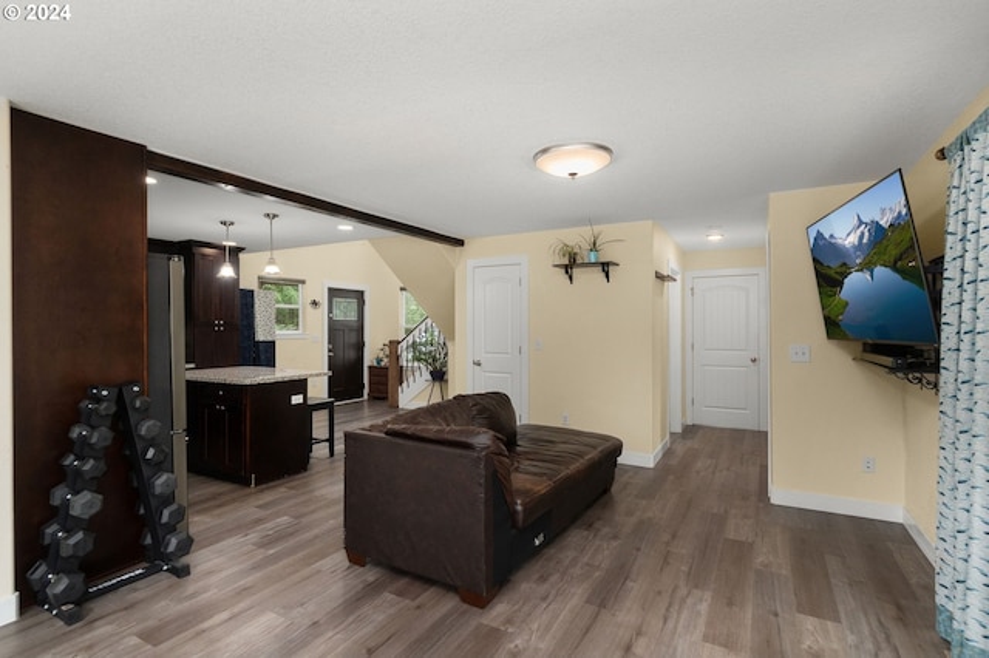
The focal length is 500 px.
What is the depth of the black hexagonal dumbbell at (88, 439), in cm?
246.9
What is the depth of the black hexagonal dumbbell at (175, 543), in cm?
274.9
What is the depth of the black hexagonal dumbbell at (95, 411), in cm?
252.7
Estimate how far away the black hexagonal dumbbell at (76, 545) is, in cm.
235.2
